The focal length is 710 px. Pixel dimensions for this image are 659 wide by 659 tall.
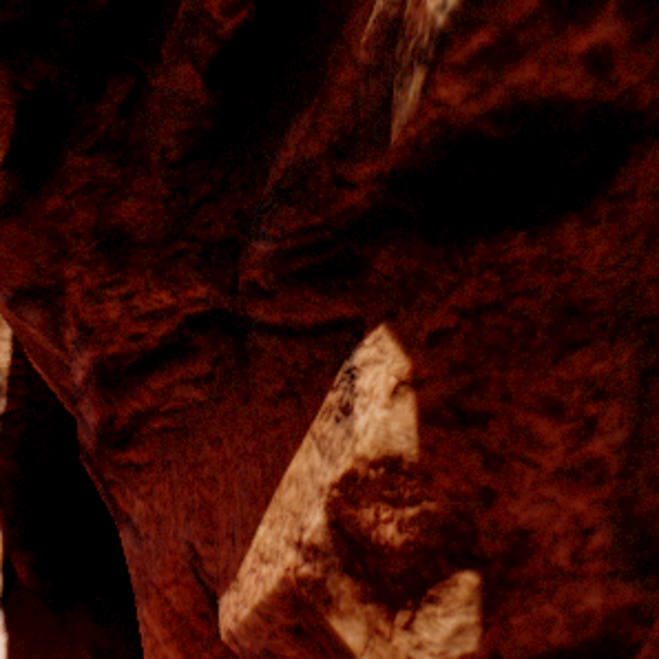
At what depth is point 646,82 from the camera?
230 cm

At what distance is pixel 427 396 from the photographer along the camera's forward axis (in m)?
2.82

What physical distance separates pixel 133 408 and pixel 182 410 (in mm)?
513

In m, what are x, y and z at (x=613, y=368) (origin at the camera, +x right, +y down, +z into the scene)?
(0.97, 0.12, 2.58)

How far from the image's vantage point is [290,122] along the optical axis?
3806 mm

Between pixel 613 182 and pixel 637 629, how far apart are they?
175 centimetres

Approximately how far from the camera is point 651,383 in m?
2.65

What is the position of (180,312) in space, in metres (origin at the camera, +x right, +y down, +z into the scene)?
(-1.02, -0.13, 4.72)

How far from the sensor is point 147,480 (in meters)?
5.44

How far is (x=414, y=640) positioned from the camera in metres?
2.89

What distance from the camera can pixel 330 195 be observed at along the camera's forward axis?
327cm

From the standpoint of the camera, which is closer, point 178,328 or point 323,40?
point 323,40

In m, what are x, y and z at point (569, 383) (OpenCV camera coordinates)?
(0.82, 0.17, 2.59)

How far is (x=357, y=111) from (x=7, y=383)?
7873 mm

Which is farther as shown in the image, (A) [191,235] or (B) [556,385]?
(A) [191,235]

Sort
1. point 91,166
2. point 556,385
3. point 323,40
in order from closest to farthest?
point 556,385 → point 323,40 → point 91,166

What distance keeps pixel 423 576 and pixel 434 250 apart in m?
1.26

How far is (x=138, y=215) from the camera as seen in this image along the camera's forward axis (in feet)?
17.3

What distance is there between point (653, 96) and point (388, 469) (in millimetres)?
1652

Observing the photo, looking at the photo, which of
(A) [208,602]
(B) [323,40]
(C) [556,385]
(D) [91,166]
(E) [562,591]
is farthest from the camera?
(D) [91,166]

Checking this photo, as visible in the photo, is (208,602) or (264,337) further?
(208,602)

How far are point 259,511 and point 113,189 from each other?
10.3ft

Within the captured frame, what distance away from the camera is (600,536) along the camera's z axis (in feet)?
9.25
